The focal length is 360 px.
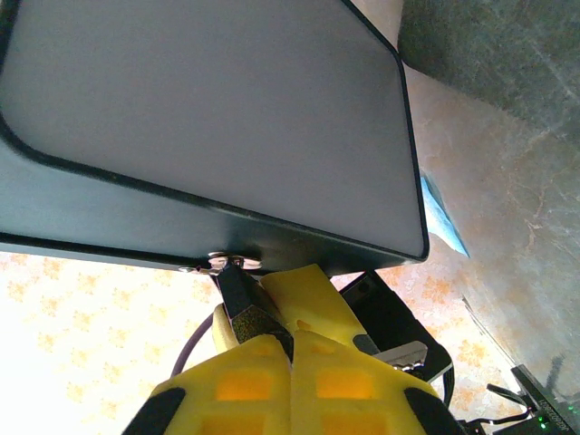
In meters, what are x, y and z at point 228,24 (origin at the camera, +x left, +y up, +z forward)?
(0.020, 0.058, 0.107)

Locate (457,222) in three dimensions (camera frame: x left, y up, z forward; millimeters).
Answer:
(-142, -7, 307)

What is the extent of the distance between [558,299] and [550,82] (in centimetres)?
12.8

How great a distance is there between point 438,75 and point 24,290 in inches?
40.03

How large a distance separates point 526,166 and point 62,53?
14.6 cm

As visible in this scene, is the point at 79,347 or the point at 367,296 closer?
the point at 367,296

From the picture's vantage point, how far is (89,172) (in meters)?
0.07

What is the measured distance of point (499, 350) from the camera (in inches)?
21.50

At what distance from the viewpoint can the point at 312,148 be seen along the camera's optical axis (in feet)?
0.41

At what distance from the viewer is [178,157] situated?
85mm

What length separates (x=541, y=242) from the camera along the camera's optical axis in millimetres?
155

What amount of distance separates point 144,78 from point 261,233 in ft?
0.17

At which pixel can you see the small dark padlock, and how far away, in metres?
(237, 292), 0.116 metres

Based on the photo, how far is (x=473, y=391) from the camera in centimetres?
66.9

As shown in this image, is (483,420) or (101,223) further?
(483,420)

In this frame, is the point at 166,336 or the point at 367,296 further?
the point at 166,336

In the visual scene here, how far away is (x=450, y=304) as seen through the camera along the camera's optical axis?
0.66 m

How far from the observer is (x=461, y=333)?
0.66 m
